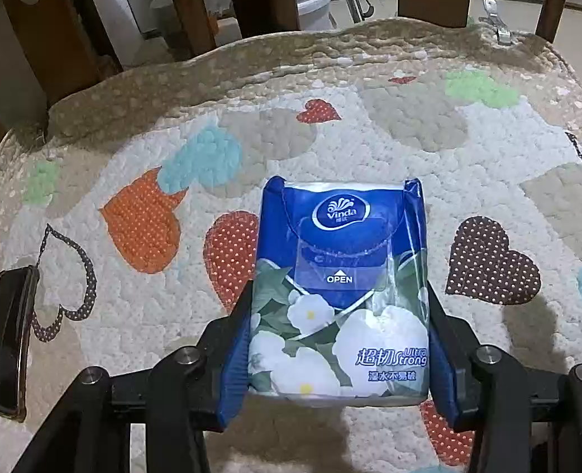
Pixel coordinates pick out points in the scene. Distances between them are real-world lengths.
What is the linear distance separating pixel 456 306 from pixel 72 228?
0.36m

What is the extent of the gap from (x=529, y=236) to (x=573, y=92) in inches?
9.32

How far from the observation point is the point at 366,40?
0.34m

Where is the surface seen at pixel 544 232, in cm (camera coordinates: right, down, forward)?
(19.9, 0.2, 21.8)

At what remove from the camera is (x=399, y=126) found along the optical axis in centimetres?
29.9

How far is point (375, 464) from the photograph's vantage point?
178 mm

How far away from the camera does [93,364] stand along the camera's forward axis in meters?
0.23

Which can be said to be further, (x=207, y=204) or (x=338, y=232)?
(x=207, y=204)

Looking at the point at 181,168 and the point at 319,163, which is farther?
the point at 181,168

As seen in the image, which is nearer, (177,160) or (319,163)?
(319,163)

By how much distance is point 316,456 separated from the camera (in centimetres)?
18.5

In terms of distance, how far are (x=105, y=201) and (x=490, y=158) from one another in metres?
0.38

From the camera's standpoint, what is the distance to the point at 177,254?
26.8 centimetres

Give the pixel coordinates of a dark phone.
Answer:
(8,341)

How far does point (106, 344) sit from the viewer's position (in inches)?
9.57

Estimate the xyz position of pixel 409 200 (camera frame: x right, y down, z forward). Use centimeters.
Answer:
(3.9, -1.2, 10.7)

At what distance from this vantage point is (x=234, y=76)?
1.154ft

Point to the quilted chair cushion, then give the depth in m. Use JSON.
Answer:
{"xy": [396, 118], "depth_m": 0.305}

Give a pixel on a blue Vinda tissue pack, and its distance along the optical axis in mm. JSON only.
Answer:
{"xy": [340, 275], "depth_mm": 99}
